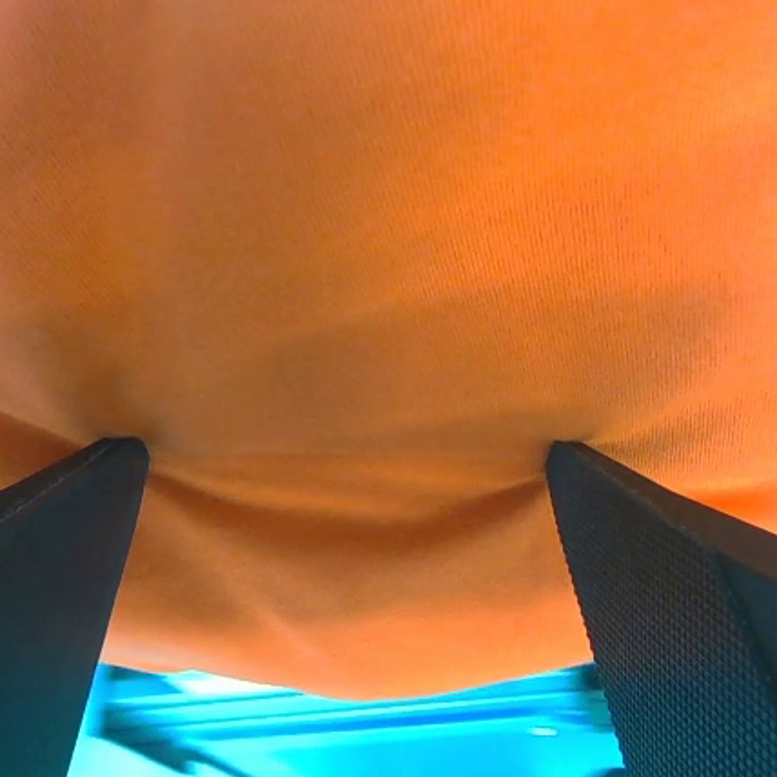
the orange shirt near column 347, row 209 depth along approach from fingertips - 8 mm
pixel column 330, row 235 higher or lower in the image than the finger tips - higher
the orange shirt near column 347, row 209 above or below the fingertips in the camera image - above
